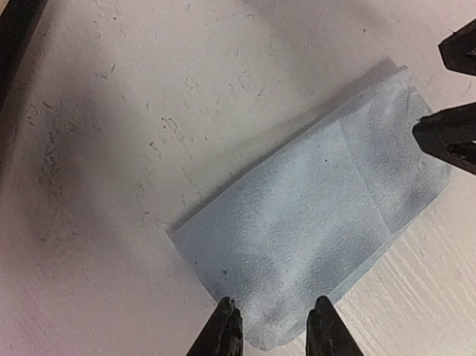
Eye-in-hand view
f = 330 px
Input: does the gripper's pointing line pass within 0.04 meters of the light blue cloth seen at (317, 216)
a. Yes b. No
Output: a
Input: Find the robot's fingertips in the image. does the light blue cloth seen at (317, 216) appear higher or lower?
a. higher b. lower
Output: a
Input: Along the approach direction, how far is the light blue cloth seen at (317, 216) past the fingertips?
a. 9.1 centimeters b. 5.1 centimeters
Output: b
